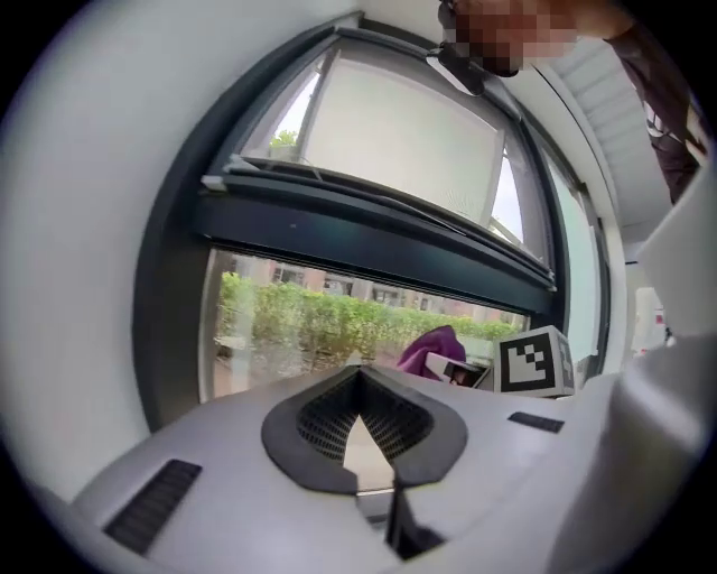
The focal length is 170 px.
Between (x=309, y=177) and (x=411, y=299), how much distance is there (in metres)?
0.303

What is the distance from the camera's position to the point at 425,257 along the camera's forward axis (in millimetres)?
245

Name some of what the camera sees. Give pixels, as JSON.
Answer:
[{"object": "cloth", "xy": [431, 345]}, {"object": "pale blind", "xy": [402, 135]}, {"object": "window glass", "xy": [280, 331]}]

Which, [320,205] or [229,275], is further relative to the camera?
[229,275]

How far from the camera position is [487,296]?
0.273m

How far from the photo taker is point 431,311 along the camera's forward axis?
1.212ft

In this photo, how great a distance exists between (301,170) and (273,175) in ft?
0.133

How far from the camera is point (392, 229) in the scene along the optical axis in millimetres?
233

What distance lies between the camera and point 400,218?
22.3 cm

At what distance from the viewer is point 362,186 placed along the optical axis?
22.6 centimetres

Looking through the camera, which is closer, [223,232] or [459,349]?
[223,232]

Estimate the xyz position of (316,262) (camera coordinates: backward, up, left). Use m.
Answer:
(-0.257, 0.035, 0.063)

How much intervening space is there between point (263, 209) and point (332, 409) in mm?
236

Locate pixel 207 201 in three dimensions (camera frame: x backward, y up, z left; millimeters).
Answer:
(-183, 122, 217)

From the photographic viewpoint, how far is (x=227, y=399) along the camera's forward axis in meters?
0.056

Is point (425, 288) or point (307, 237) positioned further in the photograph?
point (425, 288)

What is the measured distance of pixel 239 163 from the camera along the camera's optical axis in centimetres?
18.9

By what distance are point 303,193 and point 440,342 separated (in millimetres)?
307
